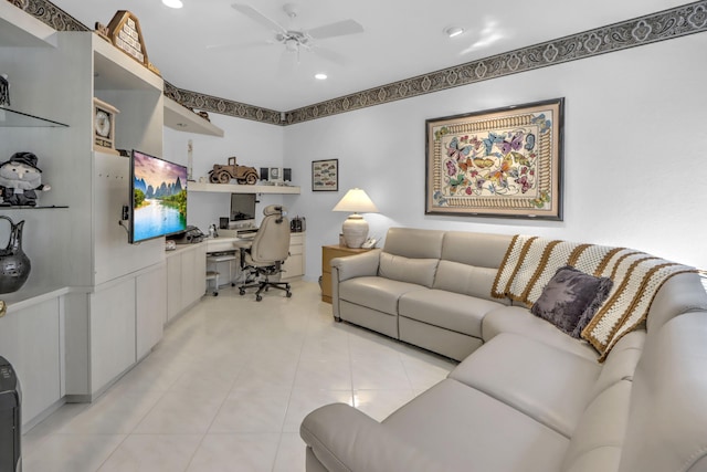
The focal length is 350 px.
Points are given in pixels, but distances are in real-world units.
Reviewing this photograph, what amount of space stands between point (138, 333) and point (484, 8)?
11.1 ft

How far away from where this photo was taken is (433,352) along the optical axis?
111 inches

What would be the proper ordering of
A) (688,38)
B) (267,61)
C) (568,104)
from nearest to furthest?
1. (688,38)
2. (568,104)
3. (267,61)

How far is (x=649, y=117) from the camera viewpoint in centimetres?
254

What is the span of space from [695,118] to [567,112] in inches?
31.2

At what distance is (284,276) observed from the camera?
5113 mm

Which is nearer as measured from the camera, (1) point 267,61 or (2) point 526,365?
(2) point 526,365

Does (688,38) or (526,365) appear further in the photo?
(688,38)

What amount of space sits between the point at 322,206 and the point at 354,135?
44.0 inches

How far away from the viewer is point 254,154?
520 cm

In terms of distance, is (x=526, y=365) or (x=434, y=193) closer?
(x=526, y=365)

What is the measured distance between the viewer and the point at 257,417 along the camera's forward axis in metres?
1.98

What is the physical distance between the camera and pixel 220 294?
448cm

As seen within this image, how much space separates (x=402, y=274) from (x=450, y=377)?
1902 mm

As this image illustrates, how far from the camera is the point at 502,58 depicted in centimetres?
322

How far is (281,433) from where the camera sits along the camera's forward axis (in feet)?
6.05

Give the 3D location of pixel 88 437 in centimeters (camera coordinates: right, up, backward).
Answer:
(-135, -102, -179)

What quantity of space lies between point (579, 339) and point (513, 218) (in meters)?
1.45

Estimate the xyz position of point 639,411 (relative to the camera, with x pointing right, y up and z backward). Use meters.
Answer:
(0.59, -0.36, -0.72)

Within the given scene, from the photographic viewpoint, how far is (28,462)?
1591mm

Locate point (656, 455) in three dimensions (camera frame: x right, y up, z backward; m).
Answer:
(0.45, -0.33, -0.52)

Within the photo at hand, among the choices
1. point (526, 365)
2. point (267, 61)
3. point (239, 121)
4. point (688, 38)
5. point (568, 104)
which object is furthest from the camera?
point (239, 121)

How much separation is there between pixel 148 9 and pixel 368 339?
3077mm
